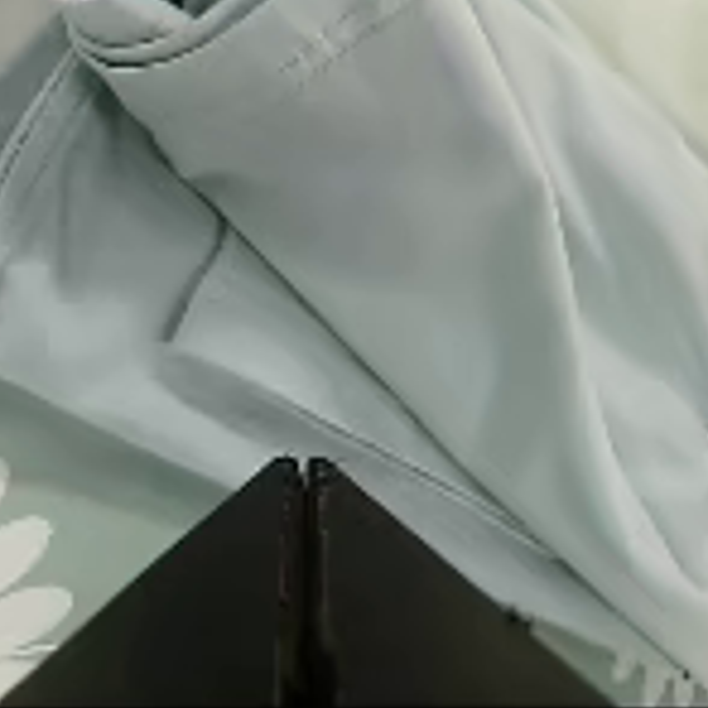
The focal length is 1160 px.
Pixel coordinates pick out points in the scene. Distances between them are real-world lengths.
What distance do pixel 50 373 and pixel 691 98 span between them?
27.3 centimetres

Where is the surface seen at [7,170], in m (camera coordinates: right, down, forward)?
(-0.082, -0.043, 0.269)

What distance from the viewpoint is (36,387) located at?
281mm

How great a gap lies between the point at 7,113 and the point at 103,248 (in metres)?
0.040

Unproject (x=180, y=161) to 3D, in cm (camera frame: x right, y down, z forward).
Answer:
(-4.5, -5.0, 29.8)

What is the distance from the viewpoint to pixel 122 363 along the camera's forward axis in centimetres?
29.4

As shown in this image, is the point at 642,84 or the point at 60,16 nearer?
the point at 60,16

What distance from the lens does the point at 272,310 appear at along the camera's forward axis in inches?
12.67

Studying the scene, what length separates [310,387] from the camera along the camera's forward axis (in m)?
0.328

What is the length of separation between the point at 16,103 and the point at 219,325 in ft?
0.255

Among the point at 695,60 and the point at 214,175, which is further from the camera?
the point at 695,60

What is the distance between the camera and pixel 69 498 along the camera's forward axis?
290 millimetres

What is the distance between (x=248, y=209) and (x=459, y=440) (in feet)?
0.326

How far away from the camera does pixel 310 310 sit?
332 millimetres

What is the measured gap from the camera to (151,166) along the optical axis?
29.8 cm

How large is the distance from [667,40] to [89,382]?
259mm

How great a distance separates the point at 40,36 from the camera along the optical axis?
27.5cm

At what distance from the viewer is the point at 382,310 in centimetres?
33.3

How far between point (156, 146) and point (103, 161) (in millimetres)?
17

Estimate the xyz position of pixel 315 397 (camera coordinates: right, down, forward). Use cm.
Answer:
(-1.1, 1.2, 32.9)
